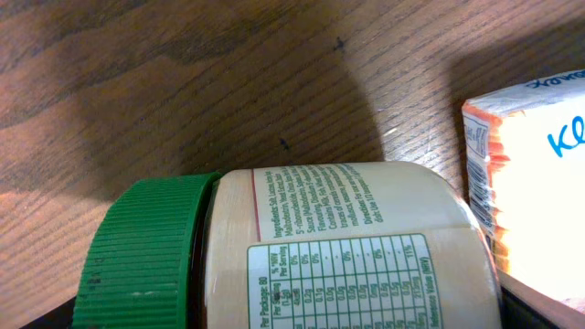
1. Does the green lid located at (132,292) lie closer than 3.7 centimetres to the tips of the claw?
No.
